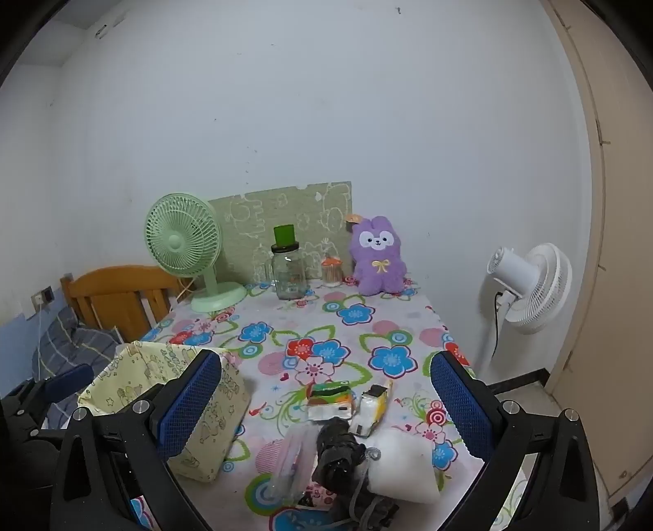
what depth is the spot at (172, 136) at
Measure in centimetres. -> Maybe 64.3 cm.
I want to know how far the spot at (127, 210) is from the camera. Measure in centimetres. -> Around 71.8 cm.
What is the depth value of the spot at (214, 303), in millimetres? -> 632 mm or so.
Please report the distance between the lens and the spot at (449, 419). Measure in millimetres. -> It's roughly 249 mm from the lens.
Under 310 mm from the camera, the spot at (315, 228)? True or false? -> False.
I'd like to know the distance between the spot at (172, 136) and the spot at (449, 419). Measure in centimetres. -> Looks like 99.3 cm.
